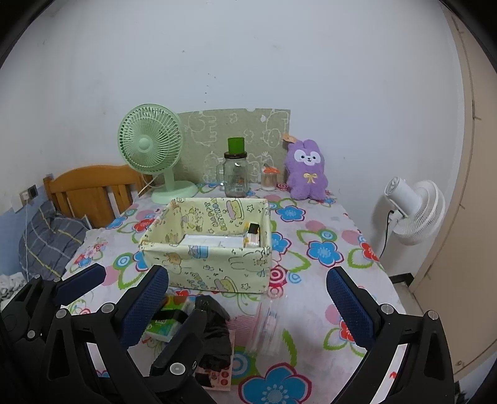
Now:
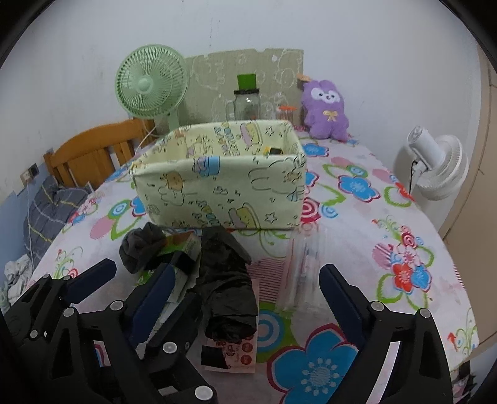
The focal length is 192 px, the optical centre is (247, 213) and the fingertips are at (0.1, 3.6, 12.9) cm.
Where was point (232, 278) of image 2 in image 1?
[216, 331]
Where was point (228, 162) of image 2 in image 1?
[214, 252]
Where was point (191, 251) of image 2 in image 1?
[187, 309]
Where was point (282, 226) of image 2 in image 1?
[254, 291]
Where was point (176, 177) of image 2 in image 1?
[176, 256]
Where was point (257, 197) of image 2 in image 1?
[235, 273]
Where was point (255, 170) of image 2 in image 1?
[233, 257]
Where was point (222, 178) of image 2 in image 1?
[209, 260]
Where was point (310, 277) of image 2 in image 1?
[269, 332]
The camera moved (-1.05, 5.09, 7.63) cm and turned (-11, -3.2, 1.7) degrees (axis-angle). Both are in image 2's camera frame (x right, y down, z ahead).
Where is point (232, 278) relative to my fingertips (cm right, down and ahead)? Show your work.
Same point in image 1: (216, 331)
Lens distortion: too large to triangulate
Depth by eye: about 14.3 cm
Right of the camera: about -1.1 cm
Down from the camera: about 5.1 cm
From the fingertips = (right, down, depth) - fingertips = (-1.1, 5.1, 14.3) - (0.1, 3.6, 12.9) = (-1.2, 1.5, 1.4) cm
If I closed now, would that point be between the fingertips? maybe
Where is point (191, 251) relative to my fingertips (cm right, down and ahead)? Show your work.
Same point in image 1: (187, 309)
Lens distortion: too large to triangulate
Depth by eye: about 18.1 cm
Right of the camera: about -5.5 cm
Down from the camera: about 3.8 cm
From the fingertips = (right, down, depth) - fingertips = (-5.5, 3.8, 18.1) - (0.1, 3.6, 12.9) = (-5.6, 0.2, 5.2) cm
If I closed now, would that point be between the fingertips? no
